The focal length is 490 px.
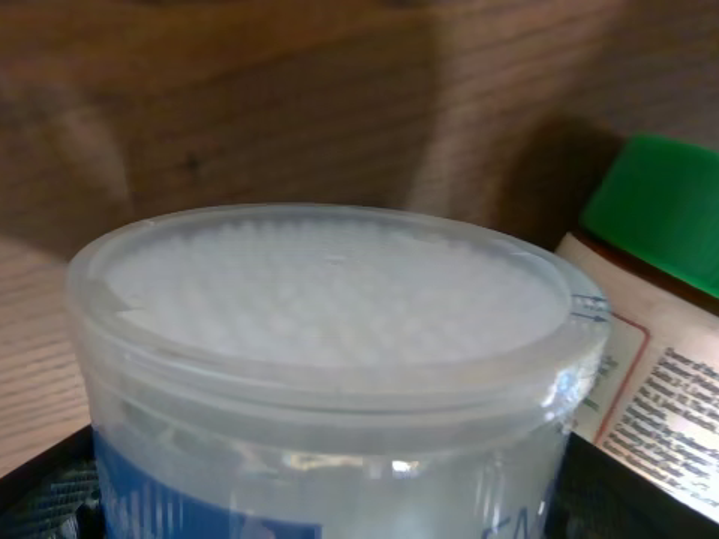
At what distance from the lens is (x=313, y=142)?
0.110 m

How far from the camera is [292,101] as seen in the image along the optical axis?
10.5cm

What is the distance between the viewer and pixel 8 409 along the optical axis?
0.396ft

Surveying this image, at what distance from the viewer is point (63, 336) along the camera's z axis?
0.115 meters

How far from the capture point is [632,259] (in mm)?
99

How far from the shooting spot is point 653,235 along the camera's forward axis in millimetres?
94

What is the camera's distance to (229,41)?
0.317 ft

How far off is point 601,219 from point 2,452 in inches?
6.42

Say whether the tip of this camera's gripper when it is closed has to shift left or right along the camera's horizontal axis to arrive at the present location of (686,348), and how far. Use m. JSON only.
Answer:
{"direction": "right", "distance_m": 0.066}

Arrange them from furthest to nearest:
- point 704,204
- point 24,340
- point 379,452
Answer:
point 24,340 → point 704,204 → point 379,452

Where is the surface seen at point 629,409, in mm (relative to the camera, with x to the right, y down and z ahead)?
(50, 26, 94)

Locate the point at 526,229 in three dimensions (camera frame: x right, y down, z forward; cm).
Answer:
(4.4, -1.1, 13.4)

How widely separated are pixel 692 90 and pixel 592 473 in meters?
0.104

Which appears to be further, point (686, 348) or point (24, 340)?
point (24, 340)

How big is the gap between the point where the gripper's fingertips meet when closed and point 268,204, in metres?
0.054

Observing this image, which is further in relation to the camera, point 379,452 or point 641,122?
point 641,122

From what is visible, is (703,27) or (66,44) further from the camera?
(703,27)

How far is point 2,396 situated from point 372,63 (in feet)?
0.407

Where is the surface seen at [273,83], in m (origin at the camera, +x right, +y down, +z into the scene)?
(-0.018, -0.040, 0.102)

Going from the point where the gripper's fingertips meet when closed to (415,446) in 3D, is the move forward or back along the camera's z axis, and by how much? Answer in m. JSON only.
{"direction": "back", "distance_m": 0.039}

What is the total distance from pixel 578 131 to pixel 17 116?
5.03 inches

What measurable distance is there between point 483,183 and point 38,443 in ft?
0.457

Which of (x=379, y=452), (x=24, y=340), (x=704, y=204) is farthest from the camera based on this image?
(x=24, y=340)

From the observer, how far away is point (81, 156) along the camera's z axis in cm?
9.9

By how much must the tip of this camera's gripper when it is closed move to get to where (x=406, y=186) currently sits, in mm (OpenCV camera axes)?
(20, -54, 25)

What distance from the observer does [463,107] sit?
11.5cm

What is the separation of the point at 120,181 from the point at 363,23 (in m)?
0.062
